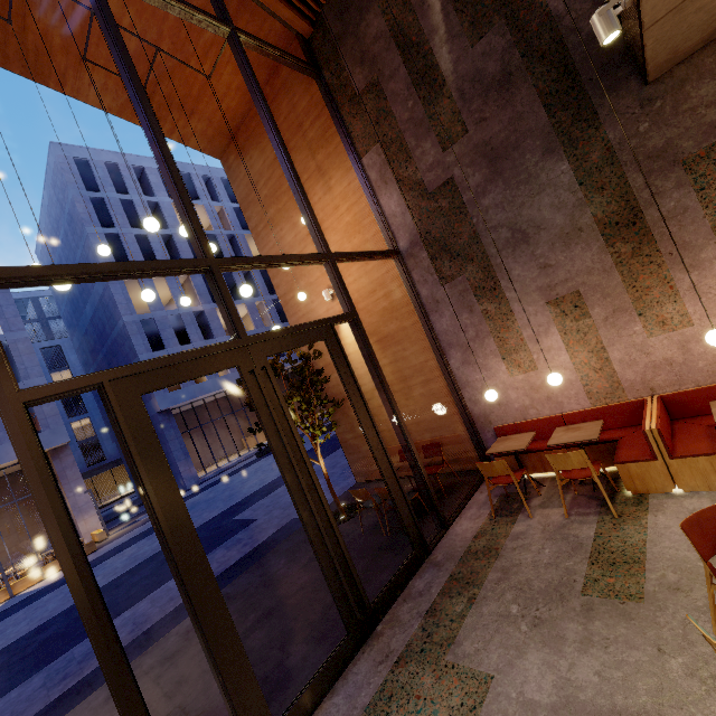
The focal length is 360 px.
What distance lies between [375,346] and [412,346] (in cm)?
97

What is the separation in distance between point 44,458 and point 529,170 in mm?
6641

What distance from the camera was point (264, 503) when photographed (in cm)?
1309

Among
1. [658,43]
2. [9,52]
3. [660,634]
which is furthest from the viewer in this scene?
[9,52]

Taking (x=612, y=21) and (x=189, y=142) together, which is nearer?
(x=612, y=21)

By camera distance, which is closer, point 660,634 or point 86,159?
point 660,634

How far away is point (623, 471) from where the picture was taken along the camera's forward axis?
4504mm

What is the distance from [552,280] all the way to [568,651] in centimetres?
464

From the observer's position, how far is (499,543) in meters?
4.66

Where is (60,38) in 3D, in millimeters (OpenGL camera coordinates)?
(-5529, 5946, -6664)

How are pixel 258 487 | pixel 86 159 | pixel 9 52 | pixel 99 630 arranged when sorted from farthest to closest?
pixel 86 159 > pixel 258 487 > pixel 9 52 > pixel 99 630

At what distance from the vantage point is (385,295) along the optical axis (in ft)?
24.8

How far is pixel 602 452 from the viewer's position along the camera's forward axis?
17.2 feet

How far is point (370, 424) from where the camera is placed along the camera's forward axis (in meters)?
5.09

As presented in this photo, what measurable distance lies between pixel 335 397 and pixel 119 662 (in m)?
6.96

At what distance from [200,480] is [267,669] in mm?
25426

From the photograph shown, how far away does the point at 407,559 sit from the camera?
479 cm

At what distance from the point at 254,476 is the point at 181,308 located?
16145 mm

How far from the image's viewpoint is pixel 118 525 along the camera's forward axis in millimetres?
23094

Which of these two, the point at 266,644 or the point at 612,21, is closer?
the point at 612,21

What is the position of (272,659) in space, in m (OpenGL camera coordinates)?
(-1.03, -3.63, -4.31)

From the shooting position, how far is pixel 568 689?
2.66 meters

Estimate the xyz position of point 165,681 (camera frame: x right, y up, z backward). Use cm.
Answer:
(-256, -429, -475)
